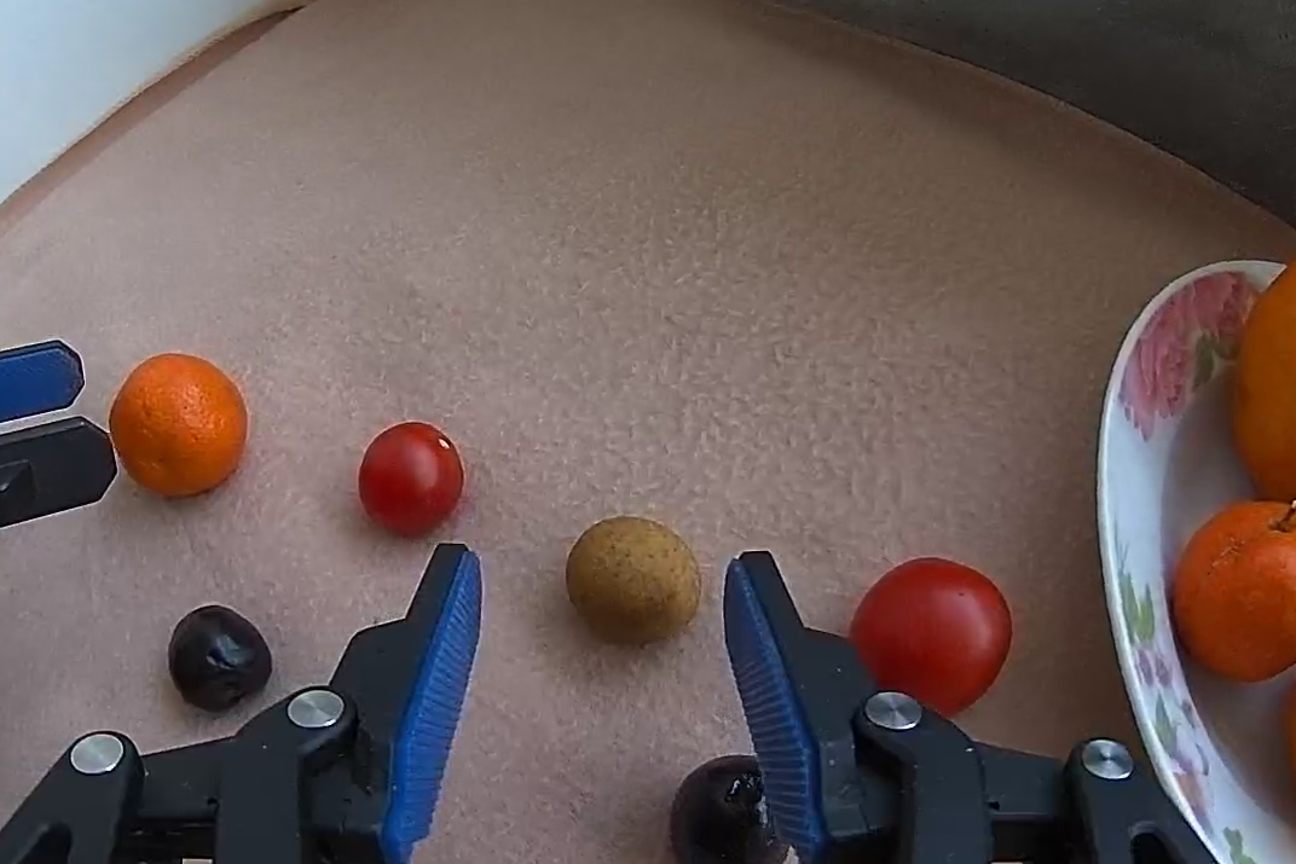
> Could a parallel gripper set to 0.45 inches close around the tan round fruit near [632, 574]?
no
